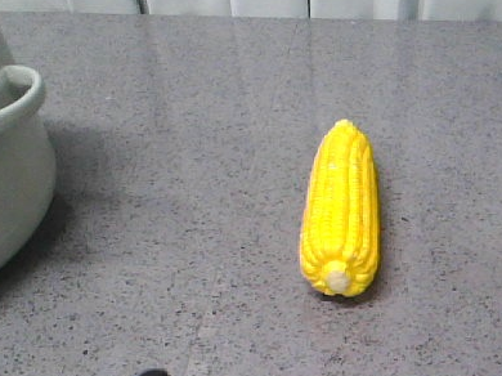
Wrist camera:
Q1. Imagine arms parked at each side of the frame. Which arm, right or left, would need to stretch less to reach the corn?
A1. Right.

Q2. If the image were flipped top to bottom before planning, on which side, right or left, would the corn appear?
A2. Right.

